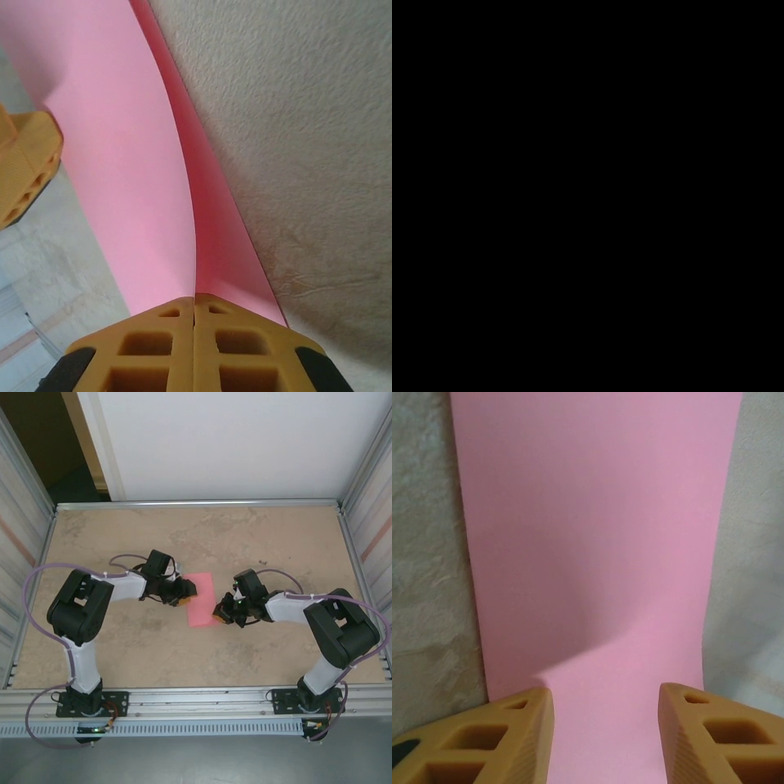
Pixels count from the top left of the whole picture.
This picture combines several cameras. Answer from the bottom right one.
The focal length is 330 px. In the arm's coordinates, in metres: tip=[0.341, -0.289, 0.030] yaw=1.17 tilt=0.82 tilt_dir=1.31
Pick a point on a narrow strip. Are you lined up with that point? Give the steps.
Narrow strip: at (595, 529)
Where the gripper would land if lowered vertically: (574, 680)
Gap right in the image ≈ 0.008 m
Gap up in the image ≈ 0.046 m
Image right, in the arm's axes = (cos(yaw), sin(yaw)) = (cos(1.17), sin(1.17)) = (0.390, 0.921)
Image up, in the arm's axes = (-sin(yaw), cos(yaw)) = (-0.921, 0.390)
Move = gap right * image right + gap up * image up = 0.008 * (0.390, 0.921) + 0.046 * (-0.921, 0.390) = (-0.039, 0.025) m
Target = tip + move = (0.341, -0.289) + (-0.039, 0.025) = (0.302, -0.264) m
Length of the move = sqrt((-0.039)^2 + 0.025^2) = 0.046 m
Lined up (within 0.02 m)? 0.046 >= 0.02, so no
